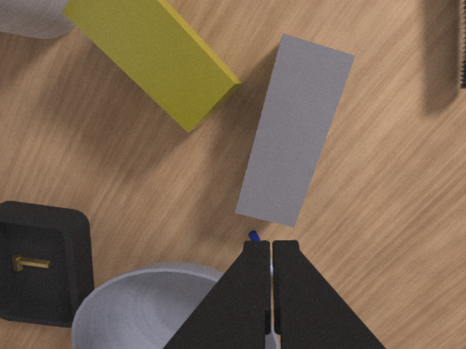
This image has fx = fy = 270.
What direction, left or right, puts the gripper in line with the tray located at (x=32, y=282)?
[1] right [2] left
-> 2
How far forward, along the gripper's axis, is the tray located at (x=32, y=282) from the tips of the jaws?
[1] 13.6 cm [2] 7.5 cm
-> 1
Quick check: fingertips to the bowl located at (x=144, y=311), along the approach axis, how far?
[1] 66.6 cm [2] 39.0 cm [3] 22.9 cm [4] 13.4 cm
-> 4
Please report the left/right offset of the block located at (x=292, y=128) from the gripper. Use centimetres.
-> 1.5 cm to the right
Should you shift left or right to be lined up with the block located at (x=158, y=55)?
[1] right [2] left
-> 2
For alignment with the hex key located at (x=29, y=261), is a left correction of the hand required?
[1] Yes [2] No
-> 1
